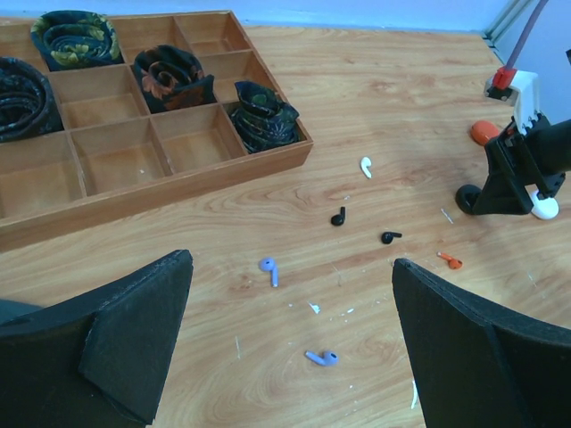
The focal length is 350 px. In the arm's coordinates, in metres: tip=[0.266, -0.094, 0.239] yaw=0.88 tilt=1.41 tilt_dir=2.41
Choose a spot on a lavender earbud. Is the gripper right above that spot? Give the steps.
Lavender earbud: at (268, 265)
Where the gripper would land: (231, 350)
Gap right in the picture ≈ 0.031 m
Gap up in the picture ≈ 0.090 m
Picture right, in the arm's axes = (cos(yaw), sin(yaw)) = (cos(0.88), sin(0.88)) = (0.637, 0.771)
Picture up, in the arm's axes = (-sin(yaw), cos(yaw)) = (-0.771, 0.637)
Move = gap right × picture right + gap up × picture up = 0.031 × (0.637, 0.771) + 0.090 × (-0.771, 0.637) = (-0.050, 0.081) m
Target = tip + move = (0.266, -0.094) + (-0.050, 0.081) = (0.216, -0.013) m
Length of the move = √((-0.050)² + 0.081²) = 0.095 m
Lined up (within 0.02 m)? 0.095 ≥ 0.02, so no
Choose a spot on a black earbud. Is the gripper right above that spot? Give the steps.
Black earbud: at (337, 218)
Where the gripper would land: (231, 350)
Gap right in the picture ≈ 0.115 m
Gap up in the picture ≈ 0.164 m
Picture right, in the arm's axes = (cos(yaw), sin(yaw)) = (cos(0.88), sin(0.88)) = (0.637, 0.771)
Picture up, in the arm's axes = (-sin(yaw), cos(yaw)) = (-0.771, 0.637)
Move = gap right × picture right + gap up × picture up = 0.115 × (0.637, 0.771) + 0.164 × (-0.771, 0.637) = (-0.053, 0.193) m
Target = tip + move = (0.266, -0.094) + (-0.053, 0.193) = (0.213, 0.099) m
Length of the move = √((-0.053)² + 0.193²) = 0.200 m
Lined up (within 0.02 m)? 0.200 ≥ 0.02, so no
